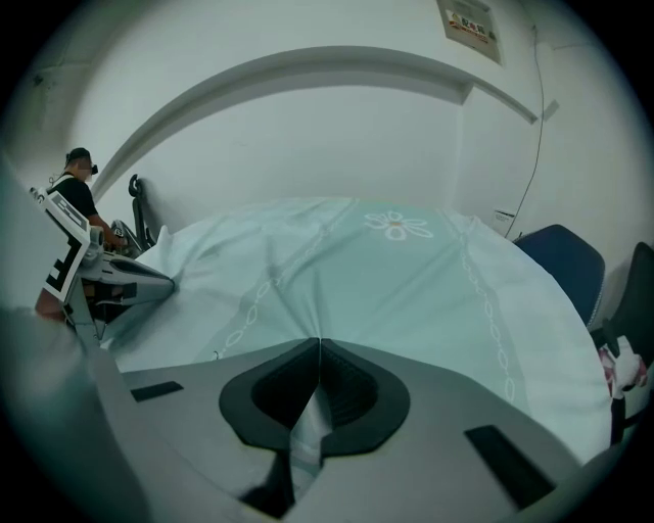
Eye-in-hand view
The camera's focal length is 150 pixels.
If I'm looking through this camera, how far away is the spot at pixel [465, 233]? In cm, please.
Around 25.2cm.
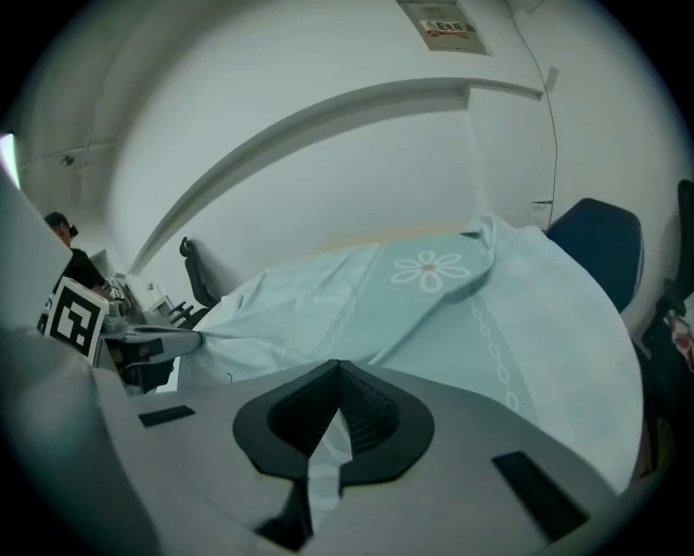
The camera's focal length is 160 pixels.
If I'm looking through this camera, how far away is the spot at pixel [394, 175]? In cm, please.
Around 86.1cm.
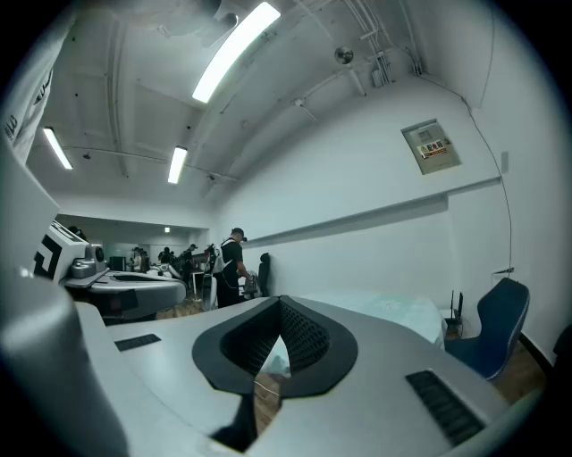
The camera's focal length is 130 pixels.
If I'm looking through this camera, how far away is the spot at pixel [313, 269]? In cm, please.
Around 170.6cm.
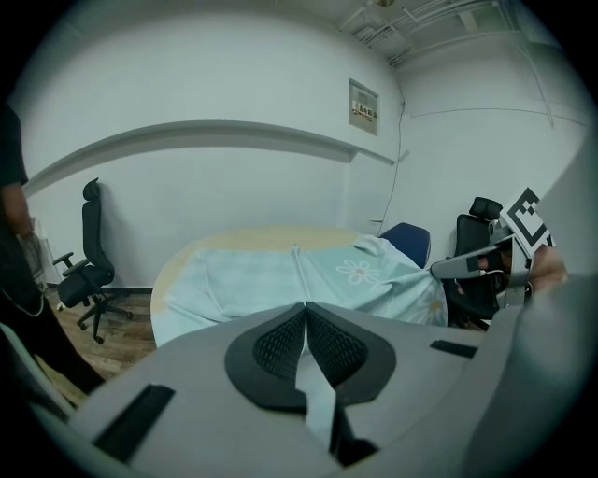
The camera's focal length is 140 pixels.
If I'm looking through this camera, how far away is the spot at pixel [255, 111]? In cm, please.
Around 77.6cm.
